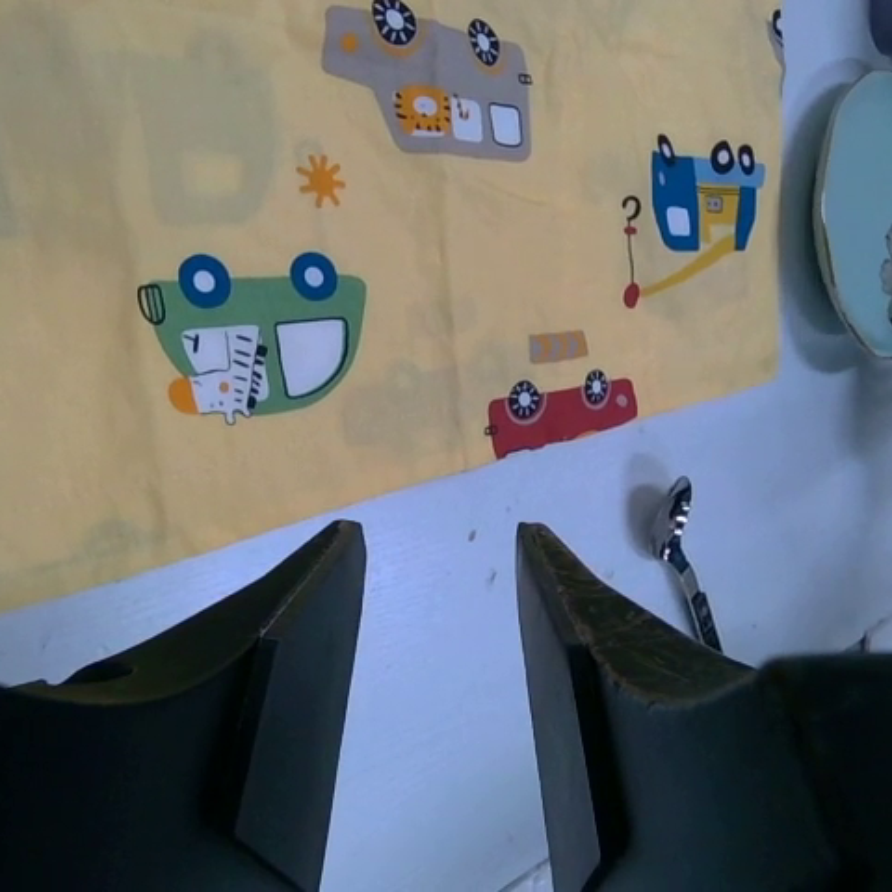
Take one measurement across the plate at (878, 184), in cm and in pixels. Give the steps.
Real span ~ 20.4 cm
Edge pixels: (879, 71), (879, 355)
Apparent span = 355 - 71 = 284 px
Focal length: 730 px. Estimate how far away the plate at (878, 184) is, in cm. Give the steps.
Distance from the camera = focal length * real span / apparent span = 730 * 20.4 / 284 = 52.4 cm
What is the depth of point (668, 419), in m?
0.426
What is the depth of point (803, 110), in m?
0.471
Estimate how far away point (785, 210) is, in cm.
47.2
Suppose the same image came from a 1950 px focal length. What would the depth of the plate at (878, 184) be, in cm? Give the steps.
Distance from the camera = focal length * real span / apparent span = 1950 * 20.4 / 284 = 140.1 cm
